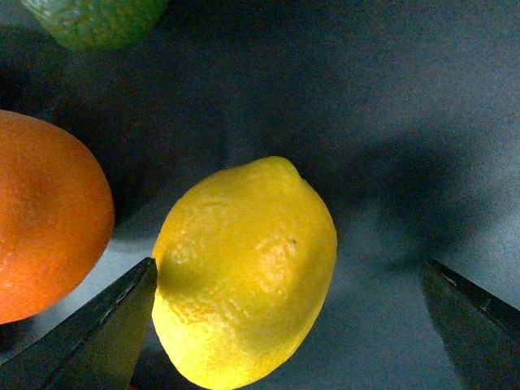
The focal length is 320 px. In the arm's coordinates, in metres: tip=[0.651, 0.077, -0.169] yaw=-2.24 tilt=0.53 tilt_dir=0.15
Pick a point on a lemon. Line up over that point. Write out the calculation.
Lemon: pixel (243, 272)
Where the gripper would land: (285, 271)
Offset right in the image ≈ -0.010 m
Offset up in the image ≈ 0.003 m
Image right, in the arm's axes = (cos(yaw), sin(yaw)) = (cos(-2.24), sin(-2.24)) = (-0.620, -0.784)
Image up, in the arm's axes = (-sin(yaw), cos(yaw)) = (0.784, -0.620)
Move = offset right × image right + offset up × image up = -0.010 × (-0.620, -0.784) + 0.003 × (0.784, -0.620) = (0.009, 0.006) m
Goal = tip + move = (0.651, 0.077) + (0.009, 0.006) = (0.660, 0.083) m
Distance to move = √(0.009² + 0.006²) = 0.011 m
Lined up before moving (within 0.02 m)? 0.011 < 0.02, so yes
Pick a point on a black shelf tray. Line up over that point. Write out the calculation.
Black shelf tray: pixel (389, 123)
Where the gripper would land: (285, 271)
Offset right in the image ≈ 0.025 m
Offset up in the image ≈ 0.048 m
Image right, in the arm's axes = (cos(yaw), sin(yaw)) = (cos(-2.24), sin(-2.24)) = (-0.620, -0.784)
Image up, in the arm's axes = (-sin(yaw), cos(yaw)) = (0.784, -0.620)
Move = offset right × image right + offset up × image up = 0.025 × (-0.620, -0.784) + 0.048 × (0.784, -0.620) = (0.022, -0.049) m
Goal = tip + move = (0.651, 0.077) + (0.022, -0.049) = (0.673, 0.028) m
Distance to move = √(0.022² + (-0.049)²) = 0.054 m
Lined up before moving (within 0.02 m)? 0.054 ≥ 0.02, so no
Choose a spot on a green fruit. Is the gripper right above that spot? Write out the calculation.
Green fruit: pixel (90, 19)
Where the gripper would land: (285, 271)
Offset right in the image ≈ -0.072 m
Offset up in the image ≈ 0.080 m
Image right, in the arm's axes = (cos(yaw), sin(yaw)) = (cos(-2.24), sin(-2.24)) = (-0.620, -0.784)
Image up, in the arm's axes = (-sin(yaw), cos(yaw)) = (0.784, -0.620)
Move = offset right × image right + offset up × image up = -0.072 × (-0.620, -0.784) + 0.080 × (0.784, -0.620) = (0.107, 0.007) m
Goal = tip + move = (0.651, 0.077) + (0.107, 0.007) = (0.758, 0.084) m
Distance to move = √(0.107² + 0.007²) = 0.107 m
Lined up (within 0.02 m)? 0.107 ≥ 0.02, so no
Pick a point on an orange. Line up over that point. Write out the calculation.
Orange: pixel (41, 220)
Where the gripper would land: (285, 271)
Offset right in the image ≈ -0.091 m
Offset up in the image ≈ 0.009 m
Image right, in the arm's axes = (cos(yaw), sin(yaw)) = (cos(-2.24), sin(-2.24)) = (-0.620, -0.784)
Image up, in the arm's axes = (-sin(yaw), cos(yaw)) = (0.784, -0.620)
Move = offset right × image right + offset up × image up = -0.091 × (-0.620, -0.784) + 0.009 × (0.784, -0.620) = (0.063, 0.066) m
Goal = tip + move = (0.651, 0.077) + (0.063, 0.066) = (0.714, 0.143) m
Distance to move = √(0.063² + 0.066²) = 0.091 m
Lined up before moving (within 0.02 m)? 0.091 ≥ 0.02, so no
